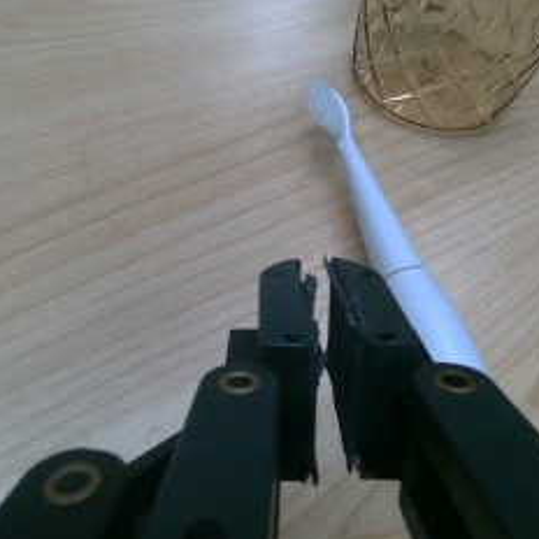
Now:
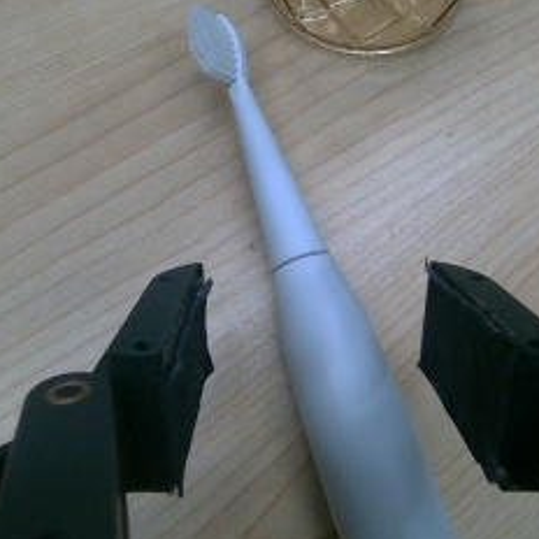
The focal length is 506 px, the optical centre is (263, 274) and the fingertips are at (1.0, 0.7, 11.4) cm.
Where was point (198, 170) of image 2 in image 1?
[303, 205]
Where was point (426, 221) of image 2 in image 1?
[493, 262]
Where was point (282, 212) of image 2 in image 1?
[388, 234]
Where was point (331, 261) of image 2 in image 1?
[429, 275]
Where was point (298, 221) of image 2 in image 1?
[401, 241]
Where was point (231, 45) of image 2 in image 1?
[341, 109]
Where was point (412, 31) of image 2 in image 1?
[475, 119]
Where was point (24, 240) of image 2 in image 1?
[152, 245]
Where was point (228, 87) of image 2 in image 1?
[337, 141]
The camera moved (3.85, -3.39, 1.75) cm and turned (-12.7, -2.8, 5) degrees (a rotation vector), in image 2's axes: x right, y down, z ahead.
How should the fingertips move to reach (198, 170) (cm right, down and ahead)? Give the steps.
In image 1: (303, 205)
Lens distortion: small
With the camera's turn undone = (303, 205) rotated by (12.7, 2.8, -5) degrees = (319, 80)
Disparity in x = 319 - 198 = 121 px
Pixels from centre = 319 - 263 = 56 px
Depth = (focal length * move right - pixels from centre * move ahead) / disparity = (506 * 3.85 - 56 * 1.75) / 121 = (1948.1 - 98) / 121 = 1850.1 / 121 = 15.3 cm
Right of the camera = (x - centre x) * depth / focal length = (198 - 263) * 15.3 / 506 = -2.0 cm
Down from the camera = (y - centre y) * depth / focal length = (170 - 274) * 15.3 / 506 = -3.1 cm
From the fingertips = (right, down, depth) - fingertips = (-2.0, -3.1, 15.3) - (1.0, 0.7, 11.4) = (-3.0, -3.8, 3.9) cm
Would closing now pinch that exact spot? no
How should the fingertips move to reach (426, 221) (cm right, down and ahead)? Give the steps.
In image 1: (493, 262)
Lens distortion: small
With the camera's turn undone = (493, 262) rotated by (12.7, 2.8, -5) degrees = (525, 123)
Disparity in x = 525 - 426 = 99 px
Pixels from centre = 525 - 263 = 262 px
Depth = (focal length * move right - pixels from centre * move ahead) / disparity = (506 * 3.85 - 262 * 1.75) / 99 = (1948.1 - 458.5) / 99 = 1489.6 / 99 = 15.0 cm
Right of the camera = (x - centre x) * depth / focal length = (426 - 263) * 15.0 / 506 = 4.8 cm
Down from the camera = (y - centre y) * depth / focal length = (221 - 274) * 15.0 / 506 = -1.6 cm
From the fingertips = (right, down, depth) - fingertips = (4.8, -1.6, 15.0) - (1.0, 0.7, 11.4) = (3.8, -2.3, 3.6) cm
Would closing now pinch that exact spot? no
